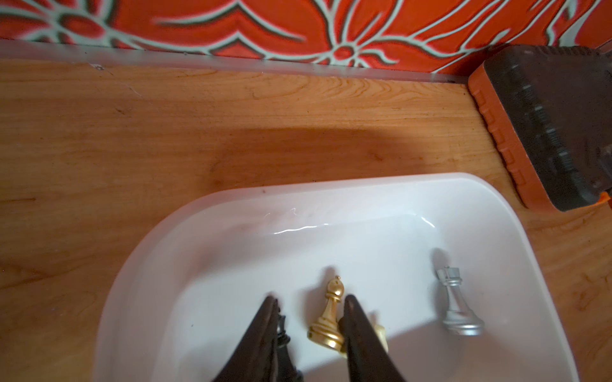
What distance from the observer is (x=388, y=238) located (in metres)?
0.188

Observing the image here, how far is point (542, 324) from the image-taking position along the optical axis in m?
0.145

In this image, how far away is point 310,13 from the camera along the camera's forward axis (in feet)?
0.649

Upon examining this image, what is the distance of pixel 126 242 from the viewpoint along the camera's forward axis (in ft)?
0.449

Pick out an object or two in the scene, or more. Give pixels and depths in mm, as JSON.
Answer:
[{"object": "shallow white plastic storage box", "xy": [364, 185], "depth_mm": 123}, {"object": "gold bishop", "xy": [328, 316], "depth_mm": 142}]

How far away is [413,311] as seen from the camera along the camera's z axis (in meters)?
0.178

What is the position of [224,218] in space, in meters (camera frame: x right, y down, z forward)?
(-0.043, 0.016, 0.110)

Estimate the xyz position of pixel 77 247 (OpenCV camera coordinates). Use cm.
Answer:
(-14.0, 3.6, 12.9)

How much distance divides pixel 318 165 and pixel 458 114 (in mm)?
213

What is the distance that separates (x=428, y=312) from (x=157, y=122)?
26.2cm

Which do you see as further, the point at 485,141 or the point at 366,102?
the point at 485,141

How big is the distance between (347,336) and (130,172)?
0.166m

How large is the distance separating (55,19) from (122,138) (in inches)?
3.94

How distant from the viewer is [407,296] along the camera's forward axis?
0.589 feet

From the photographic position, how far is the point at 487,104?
27.9cm

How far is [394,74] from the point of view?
0.288 m

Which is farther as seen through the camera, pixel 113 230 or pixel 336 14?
pixel 336 14

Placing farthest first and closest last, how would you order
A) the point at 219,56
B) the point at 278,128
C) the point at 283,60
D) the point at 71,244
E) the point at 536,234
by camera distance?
the point at 536,234, the point at 283,60, the point at 219,56, the point at 278,128, the point at 71,244
